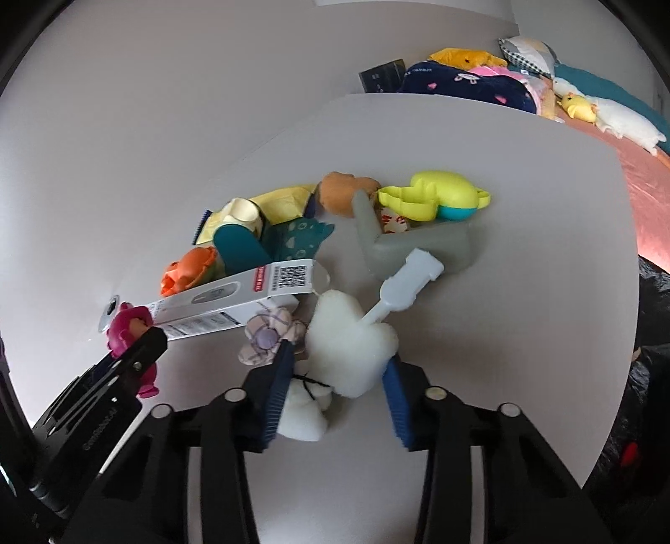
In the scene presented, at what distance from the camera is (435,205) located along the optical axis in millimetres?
134

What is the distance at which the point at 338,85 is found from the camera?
396 millimetres

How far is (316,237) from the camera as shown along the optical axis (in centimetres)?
19.3

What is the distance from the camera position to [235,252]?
0.176 metres

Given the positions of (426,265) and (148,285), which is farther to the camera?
(148,285)

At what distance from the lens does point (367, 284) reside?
0.155 meters

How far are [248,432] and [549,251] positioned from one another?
186 millimetres

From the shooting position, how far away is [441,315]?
0.129m

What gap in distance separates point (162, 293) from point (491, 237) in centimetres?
27.1

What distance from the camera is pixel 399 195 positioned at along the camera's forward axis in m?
0.158

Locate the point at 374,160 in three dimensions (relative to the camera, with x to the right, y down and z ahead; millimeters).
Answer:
(37, -121, 234)

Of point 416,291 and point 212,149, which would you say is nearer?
point 416,291

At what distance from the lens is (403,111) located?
0.964 feet

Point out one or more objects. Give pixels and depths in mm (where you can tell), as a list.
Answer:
- white plush [348, 350]: 107 mm
- grey pouch [424, 244]: 122 mm
- black bag [653, 377]

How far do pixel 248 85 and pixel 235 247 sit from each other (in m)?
0.313

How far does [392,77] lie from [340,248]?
55.0 centimetres

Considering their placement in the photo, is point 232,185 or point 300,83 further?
point 300,83

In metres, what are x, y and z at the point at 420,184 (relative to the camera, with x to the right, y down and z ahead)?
(0.054, -0.063, 0.151)
